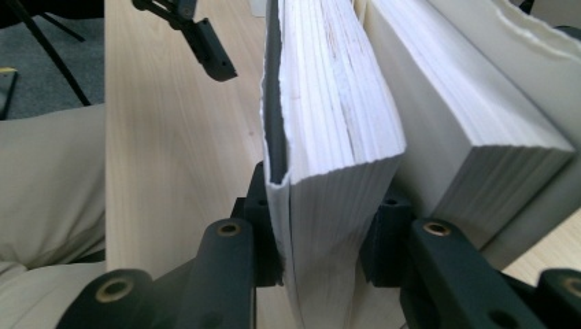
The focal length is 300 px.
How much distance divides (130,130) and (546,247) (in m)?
0.432

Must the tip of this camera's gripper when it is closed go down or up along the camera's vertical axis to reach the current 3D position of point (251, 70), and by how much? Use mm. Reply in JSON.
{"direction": "up", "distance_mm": 132}

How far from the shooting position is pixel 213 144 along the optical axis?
32.1 cm

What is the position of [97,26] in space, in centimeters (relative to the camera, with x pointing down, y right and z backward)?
(-65.0, -90.9, -139.8)

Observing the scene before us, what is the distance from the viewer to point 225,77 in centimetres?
20.5

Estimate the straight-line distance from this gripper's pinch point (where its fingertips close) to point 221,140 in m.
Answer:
0.231

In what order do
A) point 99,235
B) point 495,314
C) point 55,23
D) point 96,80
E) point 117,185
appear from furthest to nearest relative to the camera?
point 55,23, point 96,80, point 99,235, point 117,185, point 495,314

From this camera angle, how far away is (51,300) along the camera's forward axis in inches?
12.29

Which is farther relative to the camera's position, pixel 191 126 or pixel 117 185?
pixel 191 126

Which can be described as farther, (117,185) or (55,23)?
(55,23)

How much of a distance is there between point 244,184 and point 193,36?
0.481 feet

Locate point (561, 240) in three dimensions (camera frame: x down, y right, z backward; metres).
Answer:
(0.074, 0.262, -0.286)

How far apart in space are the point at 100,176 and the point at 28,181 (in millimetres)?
70

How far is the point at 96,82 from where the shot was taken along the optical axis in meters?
1.193

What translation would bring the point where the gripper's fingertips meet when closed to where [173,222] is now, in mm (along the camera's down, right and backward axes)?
(46, -113, -153)

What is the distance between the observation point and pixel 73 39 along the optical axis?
133.1 centimetres

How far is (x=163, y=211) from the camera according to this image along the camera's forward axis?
0.890 feet

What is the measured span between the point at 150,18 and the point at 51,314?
406 mm

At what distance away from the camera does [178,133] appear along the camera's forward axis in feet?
1.069

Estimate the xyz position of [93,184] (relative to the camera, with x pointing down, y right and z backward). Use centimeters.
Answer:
(2.6, -24.8, -37.4)

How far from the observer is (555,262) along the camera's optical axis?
272 mm

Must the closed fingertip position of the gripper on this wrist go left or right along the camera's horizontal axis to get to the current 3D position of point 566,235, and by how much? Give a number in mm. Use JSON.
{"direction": "right", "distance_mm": 262}

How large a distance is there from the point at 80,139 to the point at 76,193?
0.068 meters

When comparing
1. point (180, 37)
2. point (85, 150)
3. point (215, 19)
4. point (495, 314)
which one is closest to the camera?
point (495, 314)

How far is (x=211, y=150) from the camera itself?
316mm

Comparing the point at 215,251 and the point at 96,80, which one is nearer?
the point at 215,251
